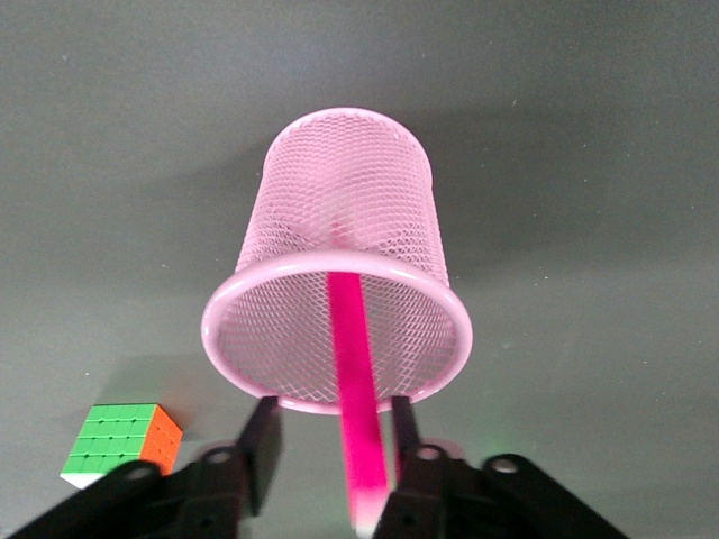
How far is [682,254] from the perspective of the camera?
0.803ft

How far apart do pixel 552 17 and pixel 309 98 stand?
0.10 meters

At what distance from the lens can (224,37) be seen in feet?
0.54

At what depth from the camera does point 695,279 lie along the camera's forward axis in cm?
25.9

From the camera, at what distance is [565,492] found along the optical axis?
0.325ft

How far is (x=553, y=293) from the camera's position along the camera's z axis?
0.27 m

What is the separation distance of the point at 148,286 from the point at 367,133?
0.17m

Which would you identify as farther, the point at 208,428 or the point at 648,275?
the point at 208,428

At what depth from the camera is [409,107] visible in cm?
18.5

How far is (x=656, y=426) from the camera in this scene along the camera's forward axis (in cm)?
39.9

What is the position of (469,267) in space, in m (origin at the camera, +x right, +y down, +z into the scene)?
(0.062, -0.004, 0.254)

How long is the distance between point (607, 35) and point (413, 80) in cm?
7.4

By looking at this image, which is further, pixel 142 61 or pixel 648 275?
pixel 648 275

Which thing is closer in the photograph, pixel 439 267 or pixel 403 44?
pixel 439 267

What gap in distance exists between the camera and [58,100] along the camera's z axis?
0.18 metres

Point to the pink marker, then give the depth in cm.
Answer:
(358, 372), 14.3 cm

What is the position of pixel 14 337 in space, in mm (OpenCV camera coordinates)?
(-248, 45, 307)

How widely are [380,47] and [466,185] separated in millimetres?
78
